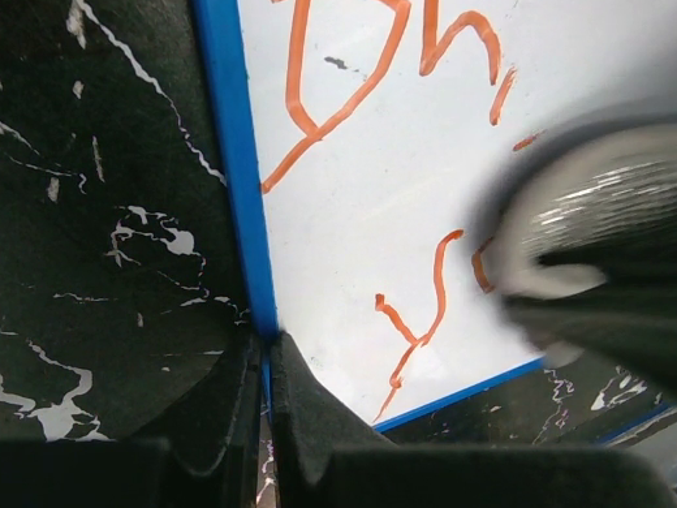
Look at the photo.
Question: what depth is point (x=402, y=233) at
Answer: Around 14.0 cm.

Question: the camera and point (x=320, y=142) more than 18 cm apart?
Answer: no

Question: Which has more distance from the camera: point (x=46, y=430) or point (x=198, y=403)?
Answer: I think point (x=46, y=430).

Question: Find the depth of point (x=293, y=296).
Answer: It's about 13.8 cm away.

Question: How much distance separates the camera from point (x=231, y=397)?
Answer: 9.3 cm, roughly.

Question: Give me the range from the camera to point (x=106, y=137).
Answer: 9.1 cm from the camera.

